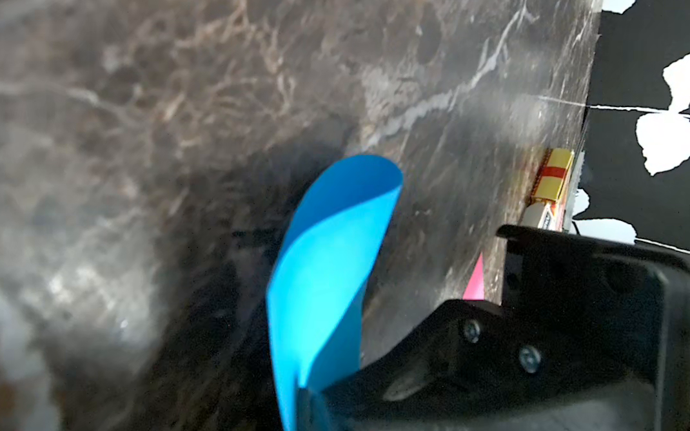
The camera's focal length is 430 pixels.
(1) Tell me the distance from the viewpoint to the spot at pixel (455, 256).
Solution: roughly 20.9 cm
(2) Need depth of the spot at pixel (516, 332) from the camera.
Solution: roughly 13.2 cm
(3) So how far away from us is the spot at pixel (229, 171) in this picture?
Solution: roughly 6.9 cm
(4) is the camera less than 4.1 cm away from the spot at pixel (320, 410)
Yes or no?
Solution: no
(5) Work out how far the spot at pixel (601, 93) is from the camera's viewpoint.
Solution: roughly 69.2 cm
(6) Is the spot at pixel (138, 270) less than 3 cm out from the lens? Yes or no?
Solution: no
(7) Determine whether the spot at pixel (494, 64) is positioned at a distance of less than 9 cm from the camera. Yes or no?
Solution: no
